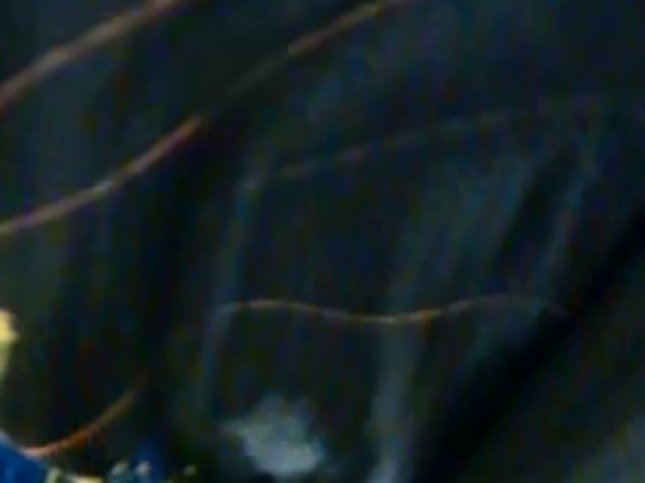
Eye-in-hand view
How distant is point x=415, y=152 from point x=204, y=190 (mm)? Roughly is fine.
18 millimeters
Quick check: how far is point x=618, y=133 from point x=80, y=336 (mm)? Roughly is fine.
Just about 51 millimeters.
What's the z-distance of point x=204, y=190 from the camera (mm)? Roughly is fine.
Roughly 77 millimeters from the viewpoint.
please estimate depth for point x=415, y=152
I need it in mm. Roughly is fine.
Its depth is about 73 millimeters.
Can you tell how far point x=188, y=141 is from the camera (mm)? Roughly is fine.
Maybe 75 millimeters.
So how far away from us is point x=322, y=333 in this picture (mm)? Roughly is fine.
Its depth is about 82 millimeters.
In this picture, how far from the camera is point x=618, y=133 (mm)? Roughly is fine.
Around 71 millimeters.
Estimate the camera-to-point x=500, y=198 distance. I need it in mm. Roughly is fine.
About 75 millimeters.
